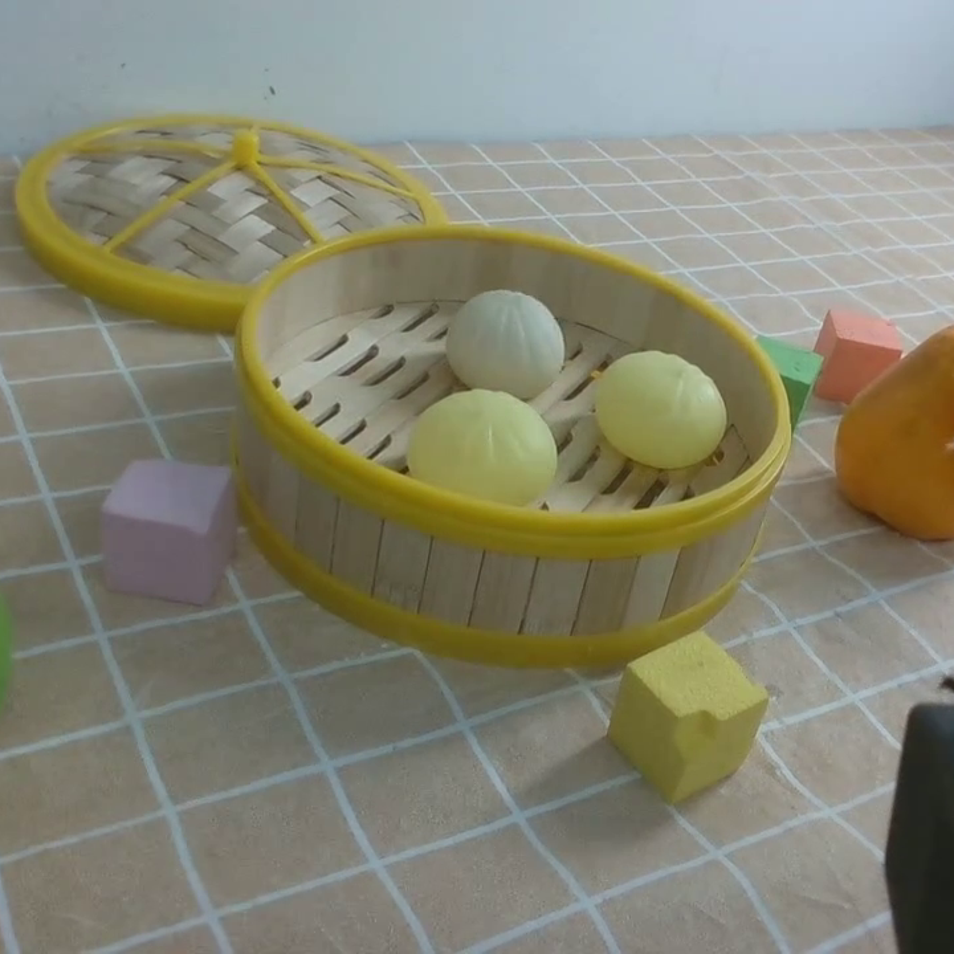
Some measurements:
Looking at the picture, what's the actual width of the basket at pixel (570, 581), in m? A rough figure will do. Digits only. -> 0.19
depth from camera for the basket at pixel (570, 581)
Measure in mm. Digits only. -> 406
